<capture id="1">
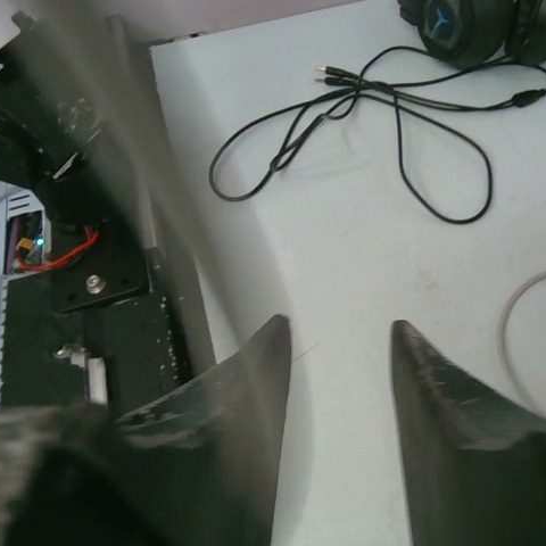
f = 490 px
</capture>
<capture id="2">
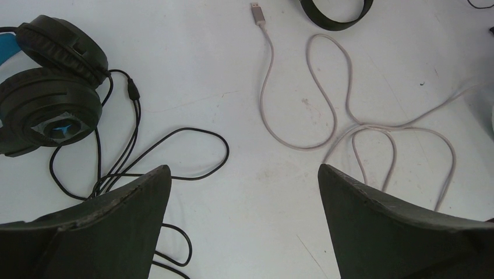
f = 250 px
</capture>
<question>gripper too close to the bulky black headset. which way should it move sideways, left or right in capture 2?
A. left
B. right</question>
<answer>B</answer>
